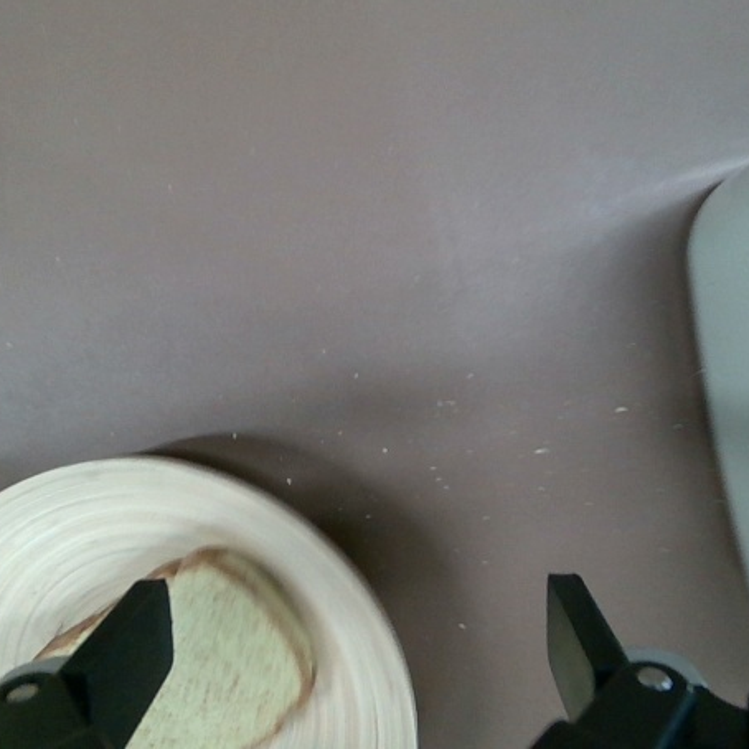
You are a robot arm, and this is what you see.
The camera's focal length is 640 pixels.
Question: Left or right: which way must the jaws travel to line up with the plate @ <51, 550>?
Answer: left

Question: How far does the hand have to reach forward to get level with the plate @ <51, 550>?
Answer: around 18.9 centimetres

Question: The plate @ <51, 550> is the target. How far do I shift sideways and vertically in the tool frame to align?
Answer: 18.5 centimetres to the left / 7.3 centimetres down

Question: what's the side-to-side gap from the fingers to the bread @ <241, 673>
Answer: 7.2 centimetres to the left

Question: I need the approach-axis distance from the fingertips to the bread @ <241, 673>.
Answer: around 15.7 centimetres

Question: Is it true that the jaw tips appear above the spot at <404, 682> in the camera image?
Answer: yes

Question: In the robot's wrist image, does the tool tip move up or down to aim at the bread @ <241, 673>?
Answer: down

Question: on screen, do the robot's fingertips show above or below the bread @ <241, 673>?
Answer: above

